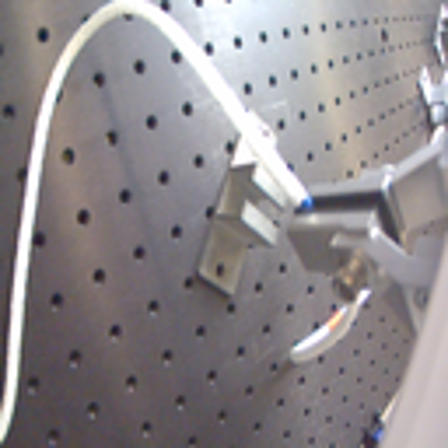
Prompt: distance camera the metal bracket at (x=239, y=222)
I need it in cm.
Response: around 21.0 cm

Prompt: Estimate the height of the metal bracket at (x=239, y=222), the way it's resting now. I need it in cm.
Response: around 2.8 cm

